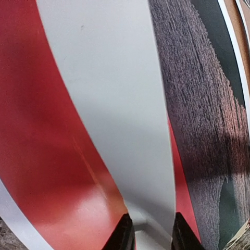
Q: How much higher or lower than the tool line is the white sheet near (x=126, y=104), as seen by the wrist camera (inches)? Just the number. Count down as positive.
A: -2.0
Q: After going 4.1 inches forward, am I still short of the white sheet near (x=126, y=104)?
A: No
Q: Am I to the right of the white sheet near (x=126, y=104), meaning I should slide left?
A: Yes
